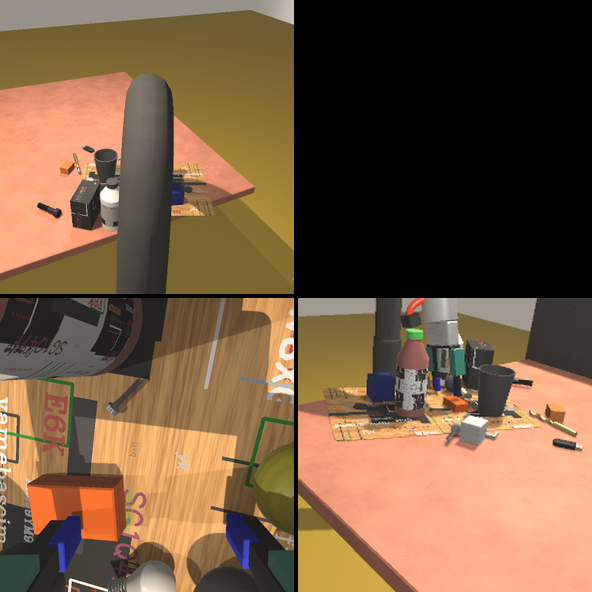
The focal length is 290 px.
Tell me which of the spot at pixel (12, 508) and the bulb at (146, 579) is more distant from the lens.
I think the spot at pixel (12, 508).

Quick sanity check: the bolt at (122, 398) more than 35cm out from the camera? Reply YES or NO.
NO

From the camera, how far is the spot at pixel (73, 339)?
Depth: 8.7cm.

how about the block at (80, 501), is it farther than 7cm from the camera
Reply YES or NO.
YES

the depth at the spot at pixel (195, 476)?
15.5cm or so.

